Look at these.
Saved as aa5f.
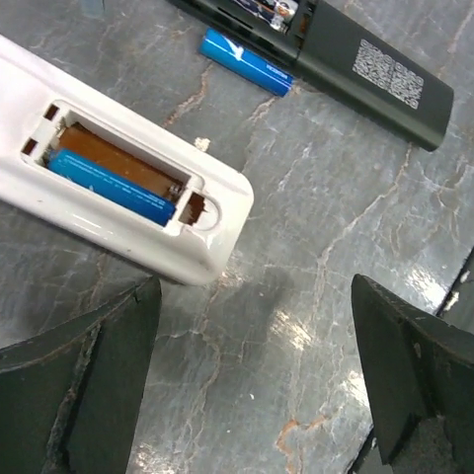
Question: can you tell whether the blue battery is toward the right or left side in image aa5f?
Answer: left

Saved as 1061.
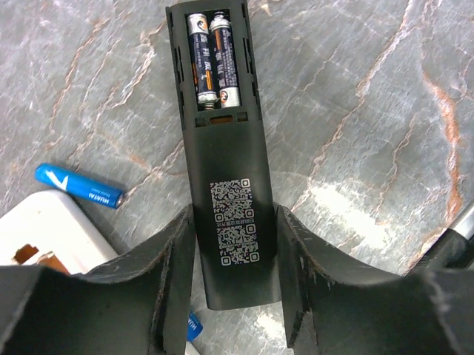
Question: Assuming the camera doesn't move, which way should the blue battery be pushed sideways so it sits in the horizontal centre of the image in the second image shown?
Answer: right

